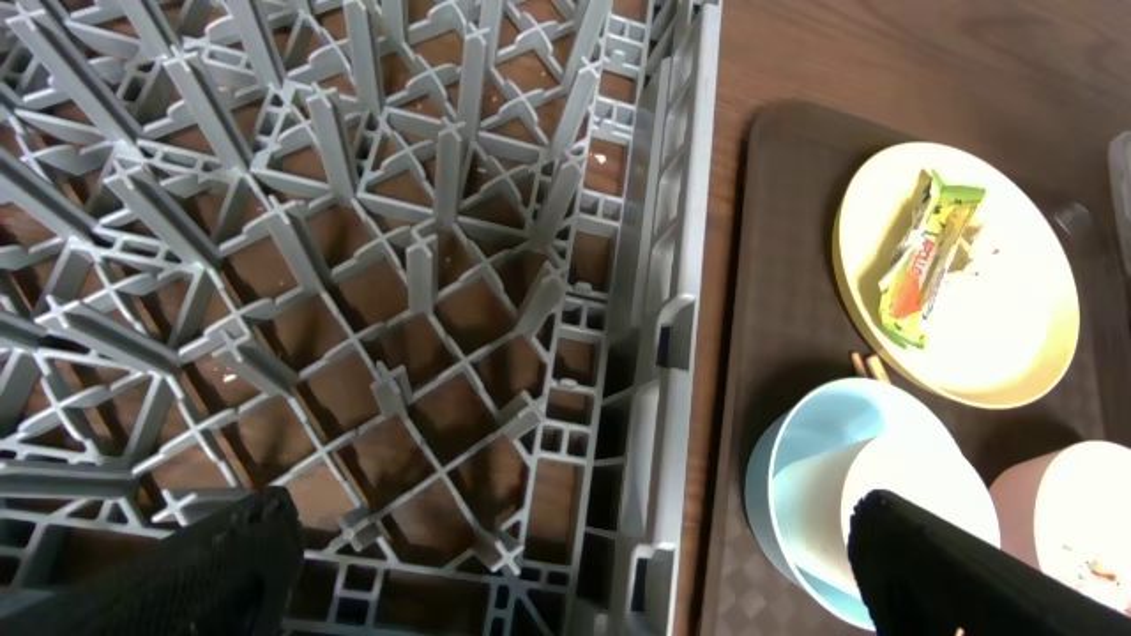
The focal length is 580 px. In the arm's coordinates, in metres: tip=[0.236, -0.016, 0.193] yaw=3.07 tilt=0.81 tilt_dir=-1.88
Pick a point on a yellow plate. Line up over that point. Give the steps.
Yellow plate: at (992, 363)
Spot straight below the gripper: (468, 512)
Gap right in the image ~ 0.333 m
Gap up in the image ~ 0.095 m
Image right, in the arm's axes = (cos(yaw), sin(yaw)) = (cos(3.07), sin(3.07)) = (-0.997, 0.072)
Image up, in the arm's axes = (-sin(yaw), cos(yaw)) = (-0.072, -0.997)
Move = gap right * image right + gap up * image up = 0.333 * (-0.997, 0.072) + 0.095 * (-0.072, -0.997) = (-0.339, -0.071) m
Target = tip + move = (0.236, -0.016) + (-0.339, -0.071) = (-0.103, -0.087) m
Length of the move = sqrt((-0.339)**2 + (-0.071)**2) = 0.346 m
Lined up to begin with (within 0.02 m)? 0.346 >= 0.02, so no
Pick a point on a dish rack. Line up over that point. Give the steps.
Dish rack: at (356, 204)
Spot straight below the gripper: (468, 512)
Gap right in the image ~ -0.069 m
Gap up in the image ~ 0.153 m
Image right, in the arm's axes = (cos(yaw), sin(yaw)) = (cos(3.07), sin(3.07)) = (-0.997, 0.072)
Image up, in the arm's axes = (-sin(yaw), cos(yaw)) = (-0.072, -0.997)
Move = gap right * image right + gap up * image up = -0.069 * (-0.997, 0.072) + 0.153 * (-0.072, -0.997) = (0.058, -0.158) m
Target = tip + move = (0.236, -0.016) + (0.058, -0.158) = (0.294, -0.174) m
Length of the move = sqrt(0.058**2 + (-0.158)**2) = 0.168 m
Lined up to begin with (within 0.02 m)? 0.168 >= 0.02, so no
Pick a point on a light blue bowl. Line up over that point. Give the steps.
Light blue bowl: at (854, 408)
Spot straight below the gripper: (468, 512)
Gap right in the image ~ 0.202 m
Gap up in the image ~ 0.056 m
Image right, in the arm's axes = (cos(yaw), sin(yaw)) = (cos(3.07), sin(3.07)) = (-0.997, 0.072)
Image up, in the arm's axes = (-sin(yaw), cos(yaw)) = (-0.072, -0.997)
Move = gap right * image right + gap up * image up = 0.202 * (-0.997, 0.072) + 0.056 * (-0.072, -0.997) = (-0.205, -0.041) m
Target = tip + move = (0.236, -0.016) + (-0.205, -0.041) = (0.031, -0.057) m
Length of the move = sqrt((-0.205)**2 + (-0.041)**2) = 0.209 m
Lined up to begin with (within 0.02 m)? 0.209 >= 0.02, so no
